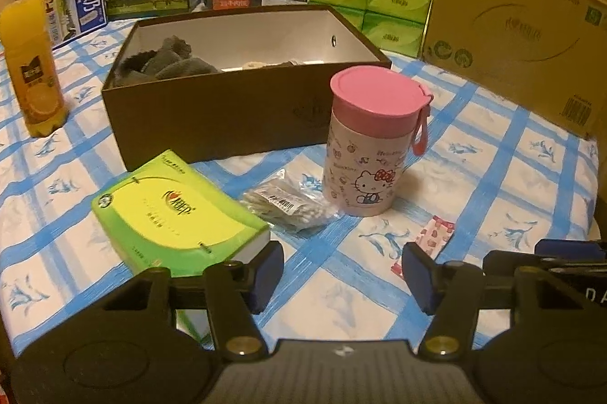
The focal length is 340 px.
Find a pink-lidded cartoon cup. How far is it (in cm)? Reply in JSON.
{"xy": [381, 110], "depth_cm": 28.4}
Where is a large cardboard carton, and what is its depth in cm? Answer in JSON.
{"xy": [538, 6], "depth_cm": 48.7}
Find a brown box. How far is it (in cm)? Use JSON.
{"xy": [235, 110], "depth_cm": 36.4}
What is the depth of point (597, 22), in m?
0.428
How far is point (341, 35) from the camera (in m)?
0.529
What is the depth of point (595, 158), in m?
0.534
